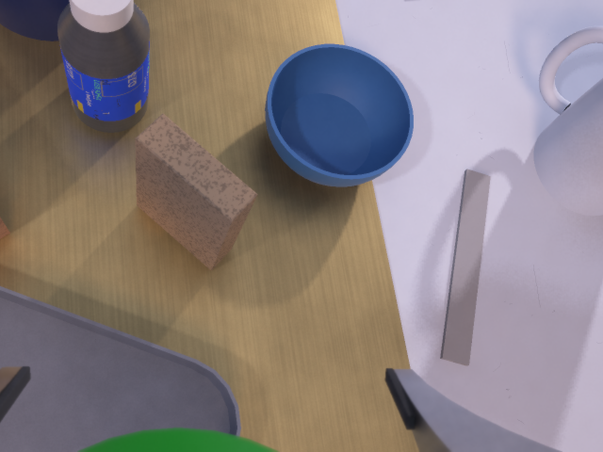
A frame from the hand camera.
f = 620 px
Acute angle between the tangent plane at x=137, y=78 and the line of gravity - 0 deg
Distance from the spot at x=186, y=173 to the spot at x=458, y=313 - 20.1 centimetres
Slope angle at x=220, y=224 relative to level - 90 deg
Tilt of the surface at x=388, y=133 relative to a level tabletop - 61 deg
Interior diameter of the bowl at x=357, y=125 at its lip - 8.6 centimetres
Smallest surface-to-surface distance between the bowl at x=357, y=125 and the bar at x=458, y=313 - 6.1 centimetres
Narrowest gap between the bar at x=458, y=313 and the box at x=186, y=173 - 13.9 centimetres
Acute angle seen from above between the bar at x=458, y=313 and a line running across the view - 78 deg
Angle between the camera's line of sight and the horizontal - 66 deg
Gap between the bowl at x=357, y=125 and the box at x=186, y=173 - 5.3 centimetres
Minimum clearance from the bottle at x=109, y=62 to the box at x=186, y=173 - 4.1 centimetres
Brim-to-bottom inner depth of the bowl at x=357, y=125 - 3.3 centimetres
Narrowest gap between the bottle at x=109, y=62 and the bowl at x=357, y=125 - 7.0 centimetres
